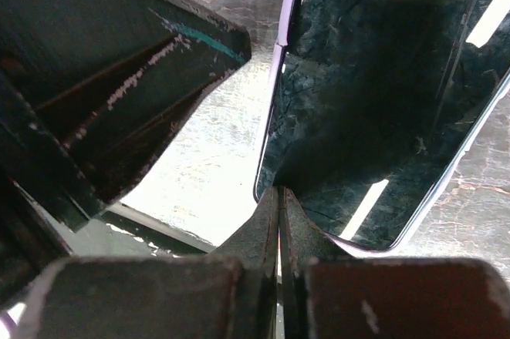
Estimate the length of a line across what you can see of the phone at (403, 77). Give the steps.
Actual size ≈ 7.7 cm
Endpoints: (282, 5), (483, 124)
Apparent size = sqrt((483 - 282)^2 + (124 - 5)^2) = 234 px
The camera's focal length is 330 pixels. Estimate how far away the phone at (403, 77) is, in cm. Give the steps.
Depth = focal length * actual size / apparent size = 330 * 7.7 / 234 = 10.9 cm
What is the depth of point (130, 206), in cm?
20.6
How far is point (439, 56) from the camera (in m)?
0.10
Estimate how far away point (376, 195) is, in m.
0.14
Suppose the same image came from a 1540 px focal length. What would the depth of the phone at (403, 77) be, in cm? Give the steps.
Depth = focal length * actual size / apparent size = 1540 * 7.7 / 234 = 50.7 cm
